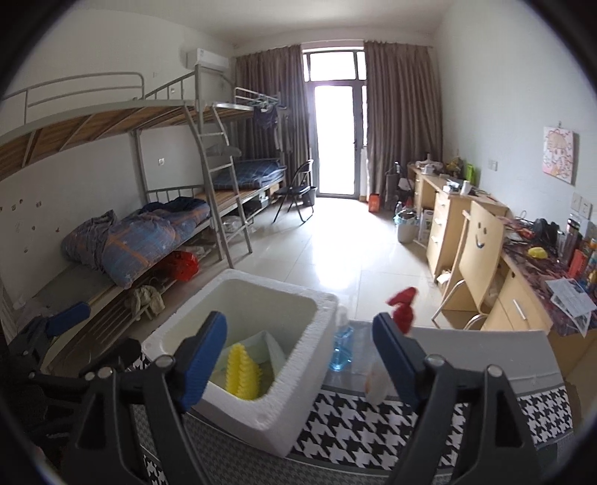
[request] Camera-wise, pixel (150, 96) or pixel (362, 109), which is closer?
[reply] Pixel (150, 96).
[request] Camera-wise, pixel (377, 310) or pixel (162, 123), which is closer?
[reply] Pixel (377, 310).
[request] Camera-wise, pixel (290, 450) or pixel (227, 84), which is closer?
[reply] Pixel (290, 450).
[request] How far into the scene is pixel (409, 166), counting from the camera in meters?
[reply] 2.72 m.
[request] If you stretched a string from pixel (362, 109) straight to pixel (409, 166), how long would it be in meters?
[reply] 1.19 m.
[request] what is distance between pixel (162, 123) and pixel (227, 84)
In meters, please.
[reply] 1.84 m.
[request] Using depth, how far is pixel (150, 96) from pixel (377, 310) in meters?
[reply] 3.02 m.
